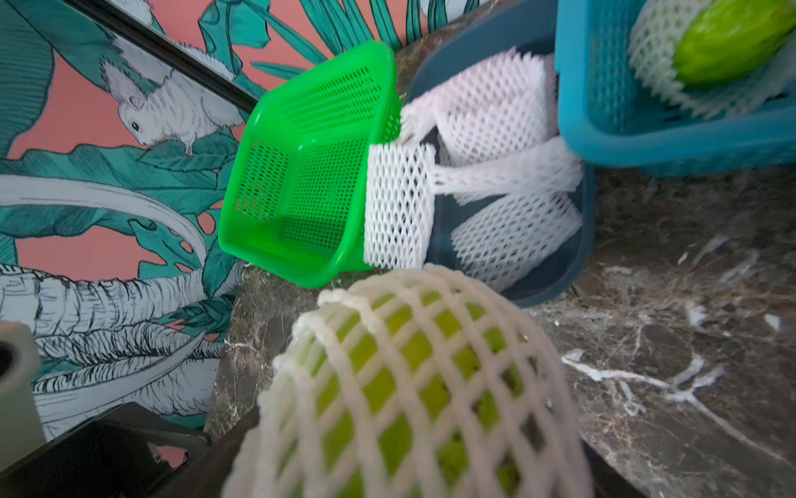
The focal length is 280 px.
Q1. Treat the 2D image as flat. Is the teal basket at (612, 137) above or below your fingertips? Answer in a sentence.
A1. In the 2D image, the teal basket at (612, 137) is above the fingertips.

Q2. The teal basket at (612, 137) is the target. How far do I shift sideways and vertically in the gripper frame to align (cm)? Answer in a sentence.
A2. The sideways and vertical offset from the gripper's axis to the teal basket at (612, 137) is 10.7 cm to the right and 7.5 cm up.

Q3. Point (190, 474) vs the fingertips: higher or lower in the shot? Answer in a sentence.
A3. Point (190, 474) is lower in the shot.

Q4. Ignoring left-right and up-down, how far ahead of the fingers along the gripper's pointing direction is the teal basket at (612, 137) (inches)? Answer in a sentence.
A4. The fingertips would draw even with the teal basket at (612, 137) after a forward move of 3.4 in.

